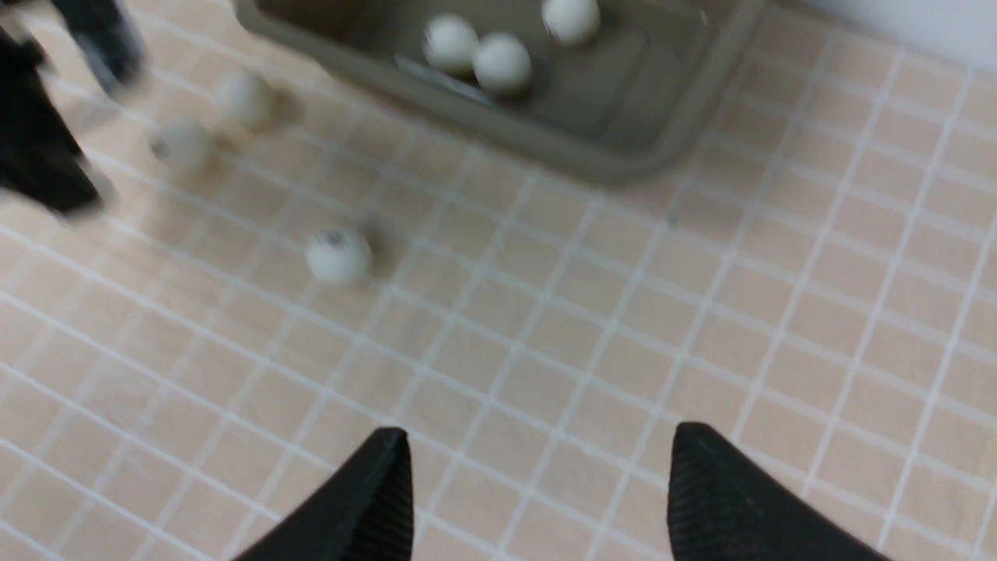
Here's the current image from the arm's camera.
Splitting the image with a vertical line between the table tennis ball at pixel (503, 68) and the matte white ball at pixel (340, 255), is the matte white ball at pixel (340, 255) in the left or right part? left
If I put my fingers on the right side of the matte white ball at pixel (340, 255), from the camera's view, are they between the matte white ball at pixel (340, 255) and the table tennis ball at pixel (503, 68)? yes
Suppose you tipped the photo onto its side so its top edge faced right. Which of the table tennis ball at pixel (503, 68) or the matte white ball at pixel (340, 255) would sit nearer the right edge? the table tennis ball
